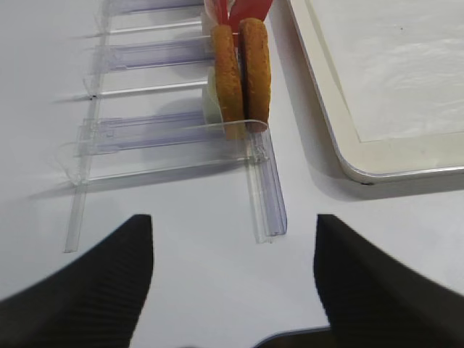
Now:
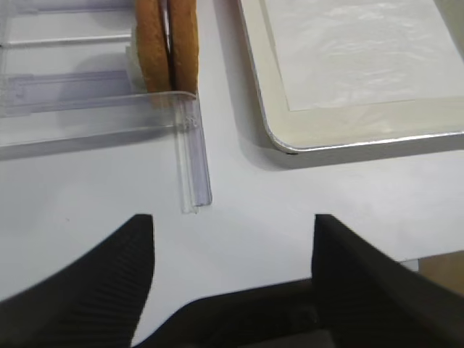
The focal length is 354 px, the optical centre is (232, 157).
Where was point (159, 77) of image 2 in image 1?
[235, 106]
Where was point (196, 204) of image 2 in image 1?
[270, 234]
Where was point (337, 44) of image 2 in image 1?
[405, 79]
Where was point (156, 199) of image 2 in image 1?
[230, 227]
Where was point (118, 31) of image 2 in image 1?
[194, 79]
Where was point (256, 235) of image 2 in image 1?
hidden
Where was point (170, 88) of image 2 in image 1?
[244, 117]
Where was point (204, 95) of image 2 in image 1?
[273, 130]
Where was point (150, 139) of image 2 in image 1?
[223, 171]
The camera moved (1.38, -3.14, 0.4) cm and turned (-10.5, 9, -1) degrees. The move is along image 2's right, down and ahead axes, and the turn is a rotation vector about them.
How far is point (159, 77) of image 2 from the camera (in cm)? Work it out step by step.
In image 1: (235, 106)
Lens distortion: small
With the camera's turn undone = (235, 106) rotated by (10.5, -9, 1) degrees = (179, 36)
Disparity in y = 36 - 77 = -41 px
Pixels from centre = 36 - 157 = -121 px
Depth = (focal length * move down - pixels from centre * move ahead) / disparity = (354 * (-3.14) - (-121) * 0.4) / (-41) = (-1111.56 - (-48.4)) / (-41) = -1063.16 / (-41) = 25.9 cm
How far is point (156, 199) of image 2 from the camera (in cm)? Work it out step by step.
In image 1: (230, 227)
Lens distortion: small
With the camera's turn undone = (230, 227) rotated by (10.5, -9, 1) degrees = (174, 161)
Disparity in y = 161 - 199 = -38 px
Pixels from centre = 161 - 157 = 4 px
Depth = (focal length * move down - pixels from centre * move ahead) / disparity = (354 * (-3.14) - 4 * 0.4) / (-38) = (-1111.56 - 1.6) / (-38) = -1113.16 / (-38) = 29.3 cm
